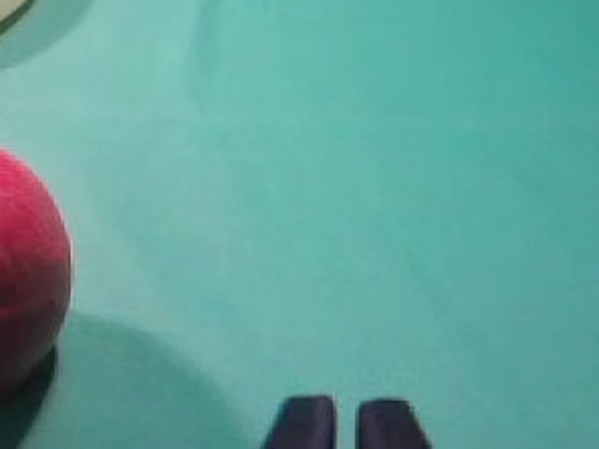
Q: Is the surface at (87, 441) farther from the camera than the surface at (503, 107)?
A: no
Q: Which object, the surface at (460, 11) or the surface at (287, 250), has more distance to the camera?
A: surface at (460, 11)
Q: please estimate depth for the surface at (263, 381)
Give it in m. Just the number.
A: 0.296
